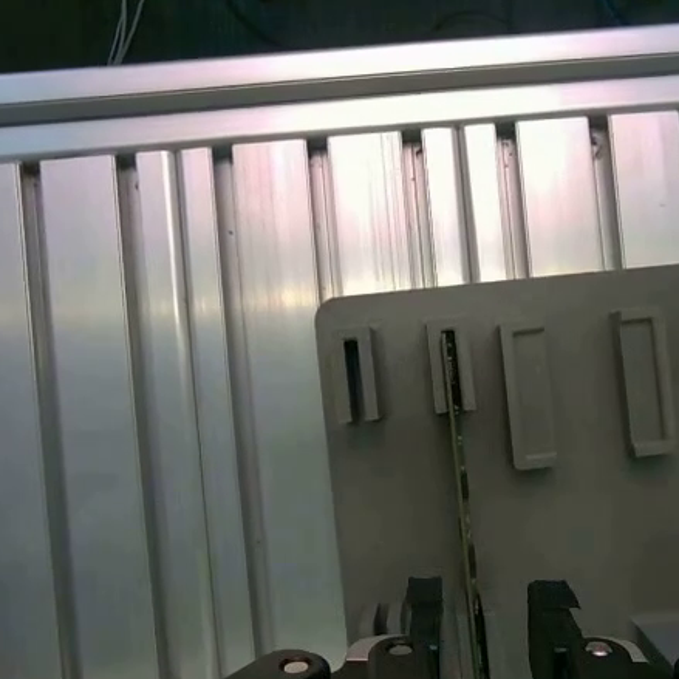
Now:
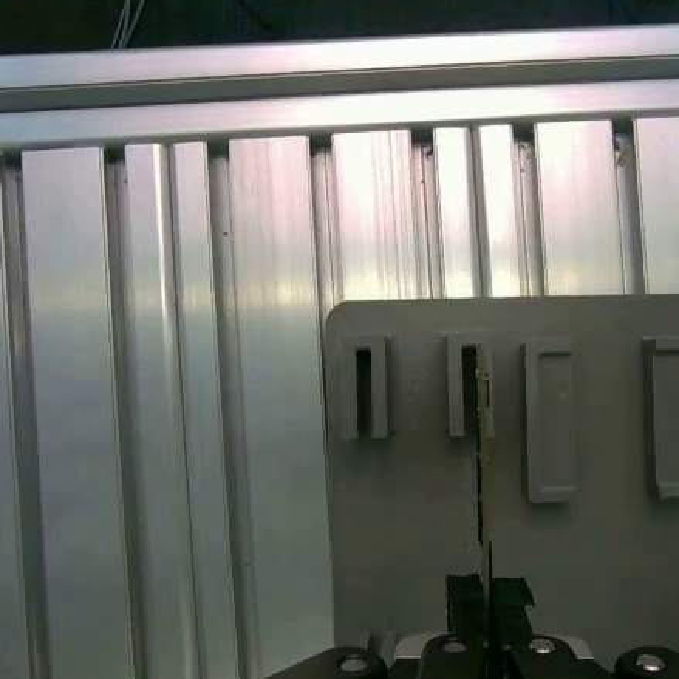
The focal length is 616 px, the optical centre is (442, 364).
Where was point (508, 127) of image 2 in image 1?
[491, 126]
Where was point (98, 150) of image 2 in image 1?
[110, 158]
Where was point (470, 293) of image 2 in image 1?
[460, 281]
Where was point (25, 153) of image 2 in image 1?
[43, 163]
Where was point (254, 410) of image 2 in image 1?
[262, 397]
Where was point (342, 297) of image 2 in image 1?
[341, 290]
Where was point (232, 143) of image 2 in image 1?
[235, 148]
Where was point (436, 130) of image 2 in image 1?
[425, 131]
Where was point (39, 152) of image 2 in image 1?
[56, 161]
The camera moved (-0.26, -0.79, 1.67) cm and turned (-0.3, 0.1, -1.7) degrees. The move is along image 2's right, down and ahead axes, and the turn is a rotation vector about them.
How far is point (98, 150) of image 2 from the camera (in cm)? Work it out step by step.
In image 1: (110, 158)
Lens distortion: small
Corrected for the turn = (110, 158) rotated by (0.3, -0.1, 1.7) degrees = (114, 144)
Shift in x = 114 − 98 = 16 px
Pixels from centre = 114 − 442 = -328 px
Depth = (focal length × move right − pixels from centre × move ahead) ÷ shift = (616 × (-0.26) − (-328) × 1.67) ÷ 16 = (-160.16 − (-547.76)) ÷ 16 = 387.6 ÷ 16 = 24.2 cm
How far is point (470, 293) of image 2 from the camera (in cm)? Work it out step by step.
In image 1: (460, 281)
Lens distortion: small
Corrected for the turn = (460, 281) rotated by (0.3, -0.1, 1.7) degrees = (461, 278)
Shift in y = 278 − 293 = -15 px
Pixels from centre = 278 − 364 = -86 px
Depth = (focal length × move down − pixels from centre × move ahead) ÷ shift = (616 × (-0.79) − (-86) × 1.67) ÷ (-15) = (-486.64 − (-143.62)) ÷ (-15) = -343.02 ÷ (-15) = 22.9 cm
